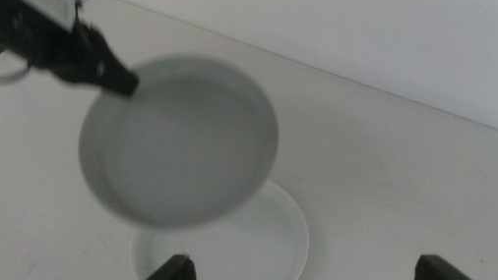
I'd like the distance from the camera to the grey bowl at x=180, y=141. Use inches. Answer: 17.5 in
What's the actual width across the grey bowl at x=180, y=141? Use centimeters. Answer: 18.3 cm
